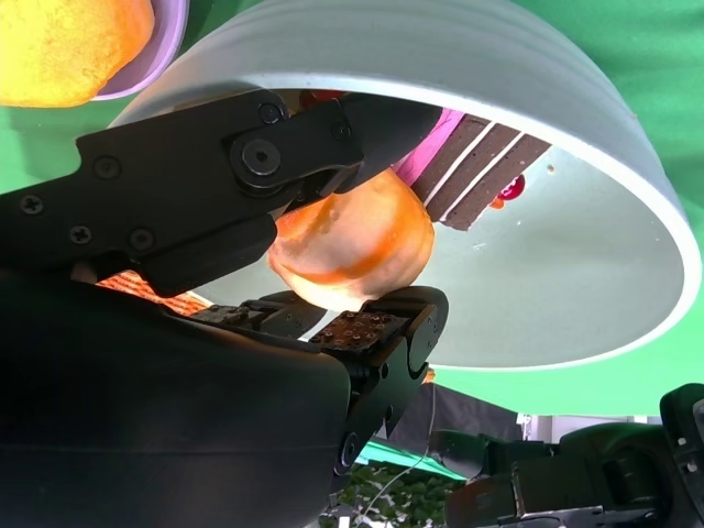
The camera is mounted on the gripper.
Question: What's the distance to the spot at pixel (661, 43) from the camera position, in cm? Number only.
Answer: 15

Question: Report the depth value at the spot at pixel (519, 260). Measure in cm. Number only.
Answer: 22

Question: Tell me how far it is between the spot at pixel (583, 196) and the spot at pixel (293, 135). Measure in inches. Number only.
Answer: 6

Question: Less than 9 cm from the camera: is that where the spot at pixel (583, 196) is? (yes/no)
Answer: no

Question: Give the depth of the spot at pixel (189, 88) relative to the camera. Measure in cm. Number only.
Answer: 8

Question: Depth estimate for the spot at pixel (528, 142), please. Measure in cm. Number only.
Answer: 16

